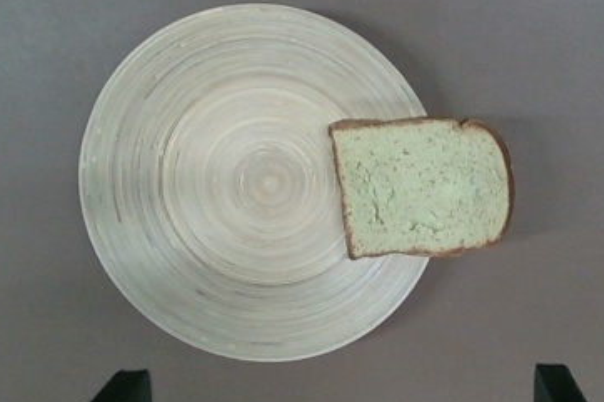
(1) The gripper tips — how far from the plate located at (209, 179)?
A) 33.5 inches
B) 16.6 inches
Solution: B)
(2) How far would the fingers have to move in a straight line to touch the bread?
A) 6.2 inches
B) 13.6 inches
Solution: B)
